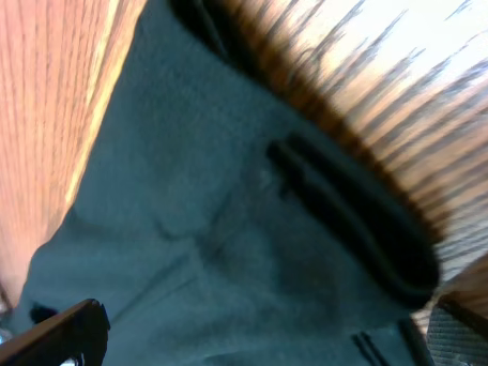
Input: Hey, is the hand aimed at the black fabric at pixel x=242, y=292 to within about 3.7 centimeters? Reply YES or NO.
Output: YES
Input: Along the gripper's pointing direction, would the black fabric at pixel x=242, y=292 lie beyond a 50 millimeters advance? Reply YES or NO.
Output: NO
